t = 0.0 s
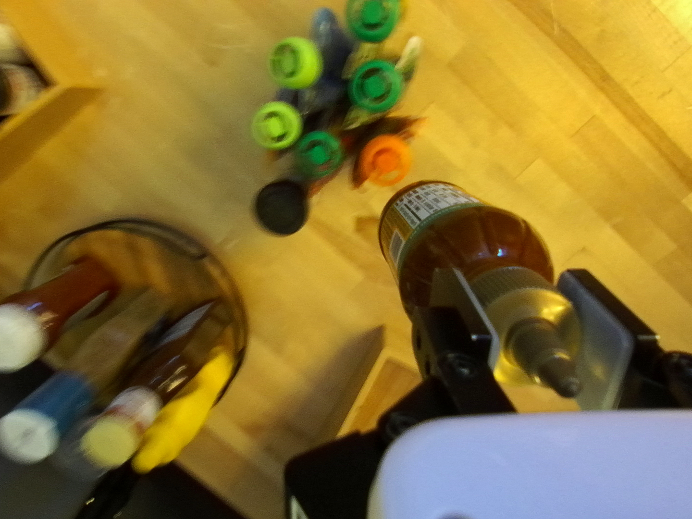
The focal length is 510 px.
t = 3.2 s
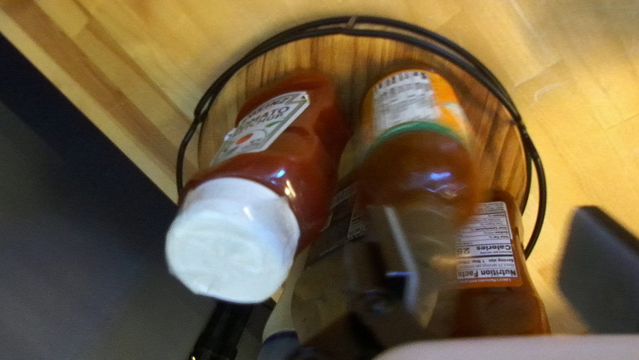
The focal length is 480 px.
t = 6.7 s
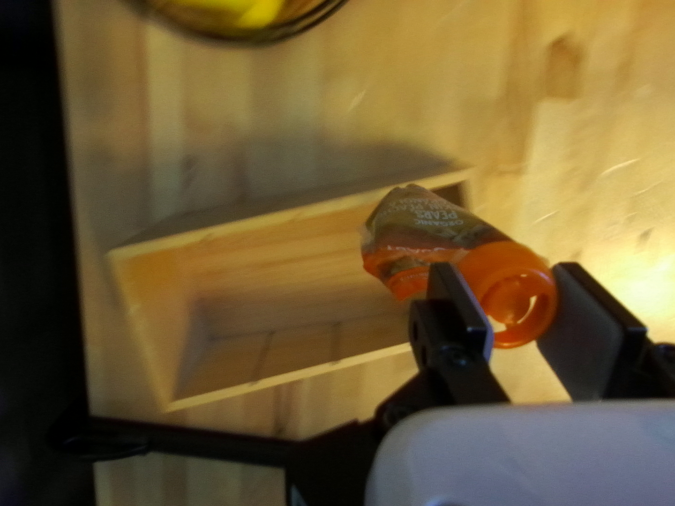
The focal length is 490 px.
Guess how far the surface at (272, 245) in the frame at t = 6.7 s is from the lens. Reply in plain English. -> The surface at (272, 245) in the frame at t = 6.7 s is at a depth of 42.3 cm.
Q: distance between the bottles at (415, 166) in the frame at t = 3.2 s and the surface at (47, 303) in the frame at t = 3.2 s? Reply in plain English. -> In the real scene, the bottles at (415, 166) in the frame at t = 3.2 s and the surface at (47, 303) in the frame at t = 3.2 s are separated by 41.5 cm, point to point.
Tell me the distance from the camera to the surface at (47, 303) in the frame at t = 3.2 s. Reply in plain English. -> The range from the camera to the surface at (47, 303) in the frame at t = 3.2 s is 44.7 cm.
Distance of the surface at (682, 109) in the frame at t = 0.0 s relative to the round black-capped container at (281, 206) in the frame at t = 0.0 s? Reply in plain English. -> The 3D distance between the round black-capped container at (281, 206) in the frame at t = 0.0 s and the surface at (682, 109) in the frame at t = 0.0 s comes to 35.7 cm.
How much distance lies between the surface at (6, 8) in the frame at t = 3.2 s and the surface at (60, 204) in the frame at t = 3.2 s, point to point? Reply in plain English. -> Going straight from the surface at (6, 8) in the frame at t = 3.2 s to the surface at (60, 204) in the frame at t = 3.2 s covers 22.6 cm.
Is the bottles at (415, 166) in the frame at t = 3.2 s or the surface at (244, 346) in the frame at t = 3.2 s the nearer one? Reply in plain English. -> Of the bottles at (415, 166) in the frame at t = 3.2 s and the surface at (244, 346) in the frame at t = 3.2 s, the lower depth value goes to the bottles at (415, 166) in the frame at t = 3.2 s.
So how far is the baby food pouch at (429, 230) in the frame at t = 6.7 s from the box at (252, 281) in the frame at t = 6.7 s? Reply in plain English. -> The segment joining the baby food pouch at (429, 230) in the frame at t = 6.7 s and the box at (252, 281) in the frame at t = 6.7 s has a length of 26.4 cm.
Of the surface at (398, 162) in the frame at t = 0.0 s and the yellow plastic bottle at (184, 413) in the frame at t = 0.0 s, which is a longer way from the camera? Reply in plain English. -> Of the two, the surface at (398, 162) in the frame at t = 0.0 s and the yellow plastic bottle at (184, 413) in the frame at t = 0.0 s, the farther is the yellow plastic bottle at (184, 413) in the frame at t = 0.0 s.
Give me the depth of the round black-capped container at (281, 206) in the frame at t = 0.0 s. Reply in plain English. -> The camera depth at the round black-capped container at (281, 206) in the frame at t = 0.0 s is 40.0 cm.
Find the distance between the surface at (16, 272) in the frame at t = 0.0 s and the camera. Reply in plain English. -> The photo places the surface at (16, 272) in the frame at t = 0.0 s at a depth of 55.7 cm.
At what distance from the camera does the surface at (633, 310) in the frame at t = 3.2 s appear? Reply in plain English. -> From the lens, the surface at (633, 310) in the frame at t = 3.2 s is about 12.7 cm away.
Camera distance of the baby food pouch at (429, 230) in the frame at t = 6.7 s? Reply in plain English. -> The baby food pouch at (429, 230) in the frame at t = 6.7 s sits 19.6 cm from the camera.
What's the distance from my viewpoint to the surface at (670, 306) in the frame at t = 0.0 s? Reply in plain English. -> The surface at (670, 306) in the frame at t = 0.0 s has a depth from the camera of 52.0 cm.
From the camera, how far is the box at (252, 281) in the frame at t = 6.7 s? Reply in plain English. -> From where the picture was taken, the box at (252, 281) in the frame at t = 6.7 s is about 43.3 cm away.
